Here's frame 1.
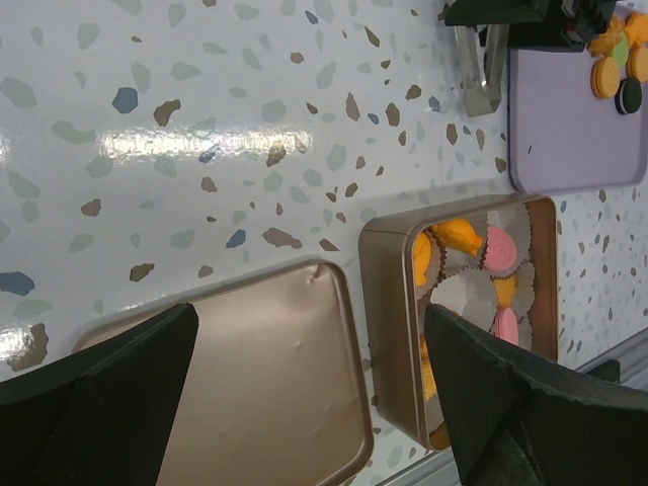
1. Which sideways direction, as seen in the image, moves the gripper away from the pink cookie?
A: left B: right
A
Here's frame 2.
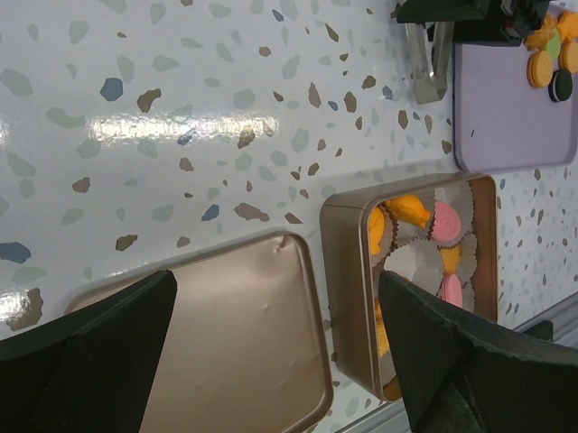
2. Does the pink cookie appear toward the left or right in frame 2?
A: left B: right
B
